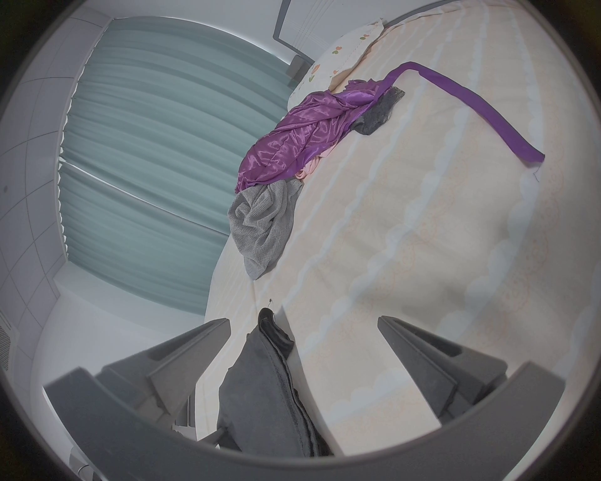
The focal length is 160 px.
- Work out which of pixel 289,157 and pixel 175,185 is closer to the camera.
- Pixel 289,157
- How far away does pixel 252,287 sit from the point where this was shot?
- 0.372 m
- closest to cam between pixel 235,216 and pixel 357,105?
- Pixel 357,105
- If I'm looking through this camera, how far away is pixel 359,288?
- 0.139 m
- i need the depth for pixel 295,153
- 0.318 m
